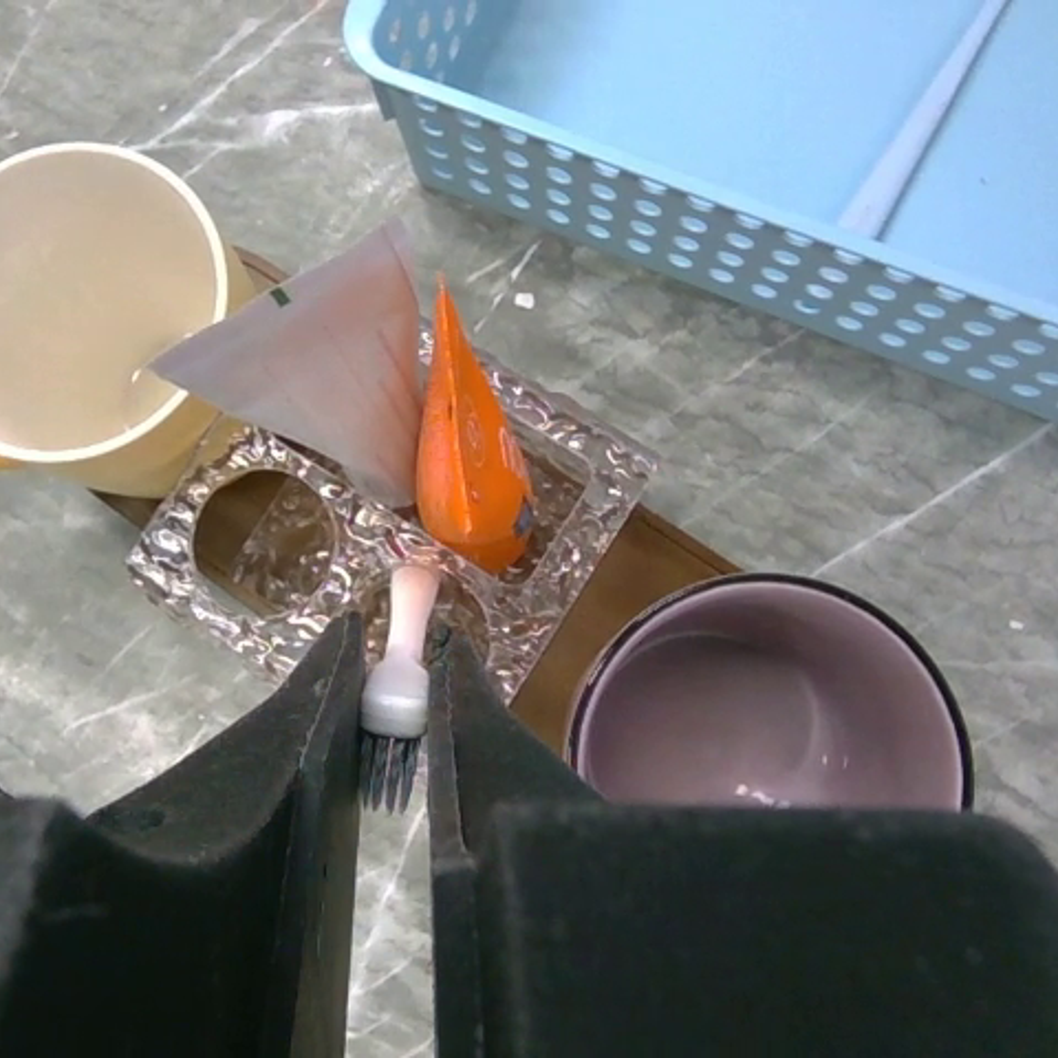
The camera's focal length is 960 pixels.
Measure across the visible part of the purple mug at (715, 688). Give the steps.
Physical size ≈ 8.2 cm
Edges: (581, 686), (952, 693)
Apparent size = √((952 - 581)² + (693 - 686)²) = 371 px
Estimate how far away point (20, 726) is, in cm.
34.7
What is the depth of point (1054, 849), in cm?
30.9
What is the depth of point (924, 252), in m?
0.337
